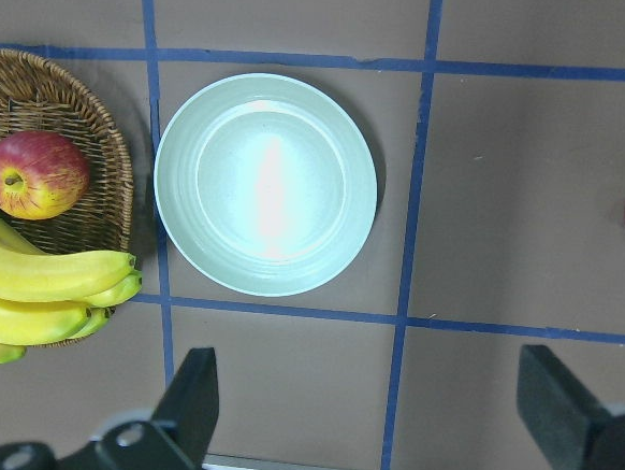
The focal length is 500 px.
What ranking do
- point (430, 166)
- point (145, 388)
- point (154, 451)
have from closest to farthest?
point (154, 451) → point (430, 166) → point (145, 388)

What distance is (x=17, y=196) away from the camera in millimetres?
419

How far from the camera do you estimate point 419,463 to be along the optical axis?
1.767 ft

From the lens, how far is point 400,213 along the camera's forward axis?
45.4cm

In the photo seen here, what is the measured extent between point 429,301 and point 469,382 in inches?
3.88

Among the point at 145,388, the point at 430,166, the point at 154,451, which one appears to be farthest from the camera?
the point at 145,388

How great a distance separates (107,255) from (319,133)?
0.660ft

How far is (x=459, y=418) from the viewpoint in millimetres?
515

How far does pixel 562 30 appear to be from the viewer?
15.37 inches

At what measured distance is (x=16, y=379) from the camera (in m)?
0.572

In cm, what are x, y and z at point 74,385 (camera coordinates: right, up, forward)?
(-26.3, -16.6, 56.4)

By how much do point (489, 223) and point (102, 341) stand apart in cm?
41.1

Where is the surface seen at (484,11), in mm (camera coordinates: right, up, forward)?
(137, 178, 393)

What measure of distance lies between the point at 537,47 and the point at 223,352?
406 mm

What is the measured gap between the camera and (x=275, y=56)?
0.426 m

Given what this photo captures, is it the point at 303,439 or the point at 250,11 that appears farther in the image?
the point at 303,439

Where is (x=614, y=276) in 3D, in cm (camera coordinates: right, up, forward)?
(27.5, -3.8, 44.8)

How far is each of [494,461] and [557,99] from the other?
0.372 meters

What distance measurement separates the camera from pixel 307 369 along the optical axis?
1.703 feet

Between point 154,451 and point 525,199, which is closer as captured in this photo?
point 154,451

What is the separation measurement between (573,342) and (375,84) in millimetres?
307

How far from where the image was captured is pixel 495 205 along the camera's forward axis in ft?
1.445

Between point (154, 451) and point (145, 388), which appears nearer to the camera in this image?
point (154, 451)
